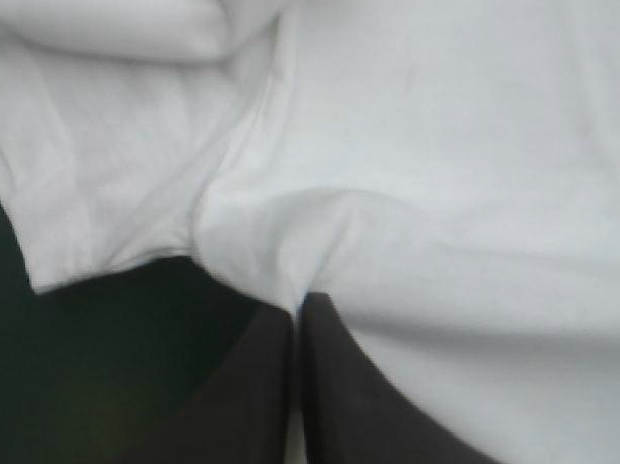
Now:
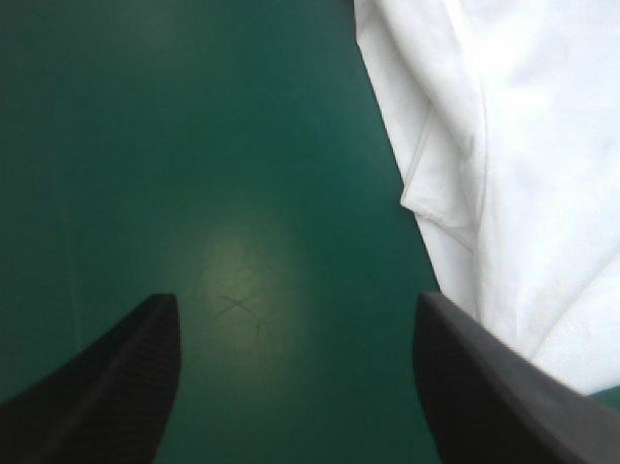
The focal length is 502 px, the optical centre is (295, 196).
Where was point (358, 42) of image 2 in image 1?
out of view
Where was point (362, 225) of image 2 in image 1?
out of view
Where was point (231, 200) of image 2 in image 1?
out of view
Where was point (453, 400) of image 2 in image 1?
on the gripper
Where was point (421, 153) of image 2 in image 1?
out of view
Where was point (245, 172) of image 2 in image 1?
out of view
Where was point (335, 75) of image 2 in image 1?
out of view
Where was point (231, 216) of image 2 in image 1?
out of view
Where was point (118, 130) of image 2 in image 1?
out of view
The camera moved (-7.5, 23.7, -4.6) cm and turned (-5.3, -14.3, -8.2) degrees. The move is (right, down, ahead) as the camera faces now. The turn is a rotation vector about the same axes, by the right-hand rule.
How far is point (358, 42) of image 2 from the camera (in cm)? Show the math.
In image 1: out of view, so can't triangulate
Depth ≈ 26.8 cm
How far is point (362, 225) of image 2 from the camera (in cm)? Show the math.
In image 1: out of view, so can't triangulate
Depth ≈ 27.4 cm
